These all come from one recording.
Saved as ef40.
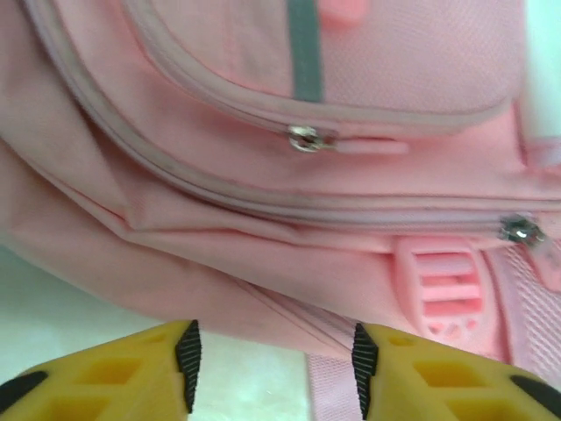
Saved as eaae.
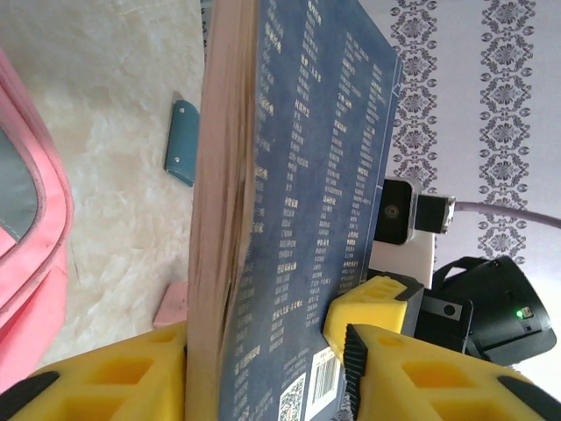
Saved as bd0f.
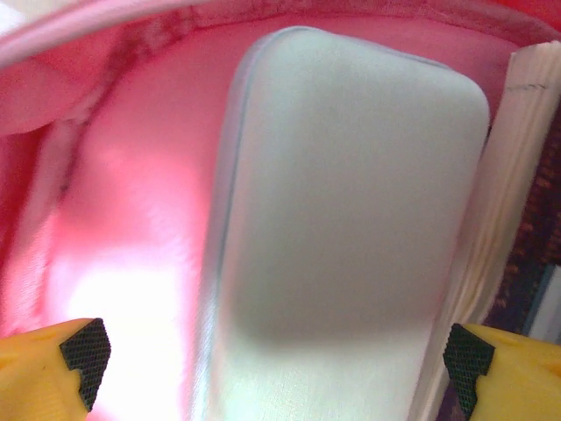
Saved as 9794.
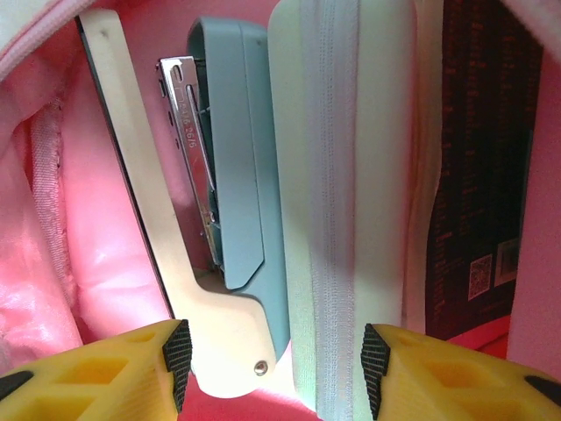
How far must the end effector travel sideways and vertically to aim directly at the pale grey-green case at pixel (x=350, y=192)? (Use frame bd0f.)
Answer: right by 1.9 cm / up by 3.7 cm
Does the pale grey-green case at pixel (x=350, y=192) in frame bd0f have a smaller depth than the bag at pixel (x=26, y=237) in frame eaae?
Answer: yes
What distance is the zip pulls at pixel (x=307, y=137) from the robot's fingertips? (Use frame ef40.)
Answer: 5.8 cm
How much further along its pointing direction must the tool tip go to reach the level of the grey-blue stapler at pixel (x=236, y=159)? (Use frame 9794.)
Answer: 6.1 cm
